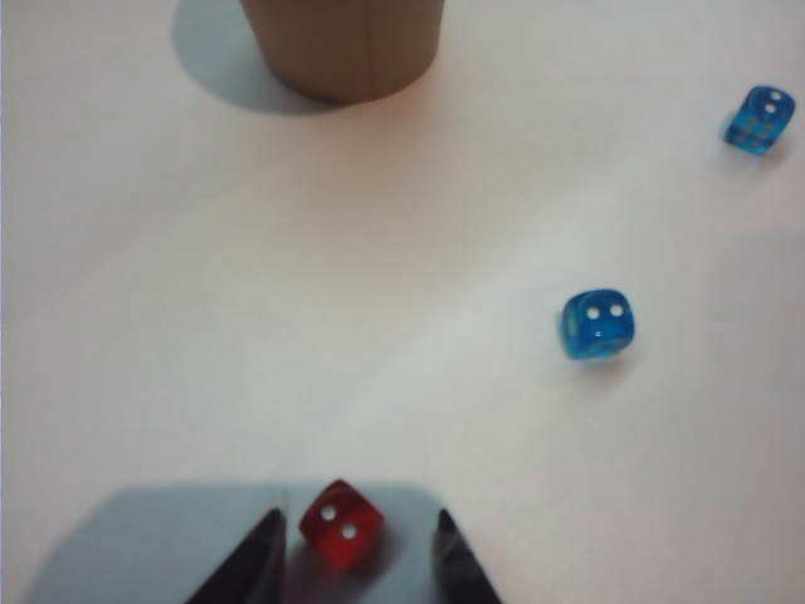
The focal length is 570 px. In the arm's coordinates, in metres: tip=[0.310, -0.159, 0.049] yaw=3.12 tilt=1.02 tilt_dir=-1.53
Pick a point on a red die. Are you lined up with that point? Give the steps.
Red die: at (342, 524)
Going straight down, the gripper lands at: (362, 536)
Error right in the picture ≈ -0.003 m
Error up in the picture ≈ 0.002 m
Picture right, in the arm's axes = (cos(yaw), sin(yaw)) = (cos(3.12), sin(3.12)) = (-1.000, 0.022)
Picture up, in the arm's axes = (-sin(yaw), cos(yaw)) = (-0.022, -1.000)
Move = error right × picture right + error up × picture up = -0.003 × (-1.000, 0.022) + 0.002 × (-0.022, -1.000) = (0.003, -0.002) m
New position = tip + move = (0.310, -0.159) + (0.003, -0.002) = (0.313, -0.161) m
Distance to move = √(0.003² + (-0.002)²) = 0.004 m
Lined up (within 0.02 m)? 0.004 < 0.02, so yes
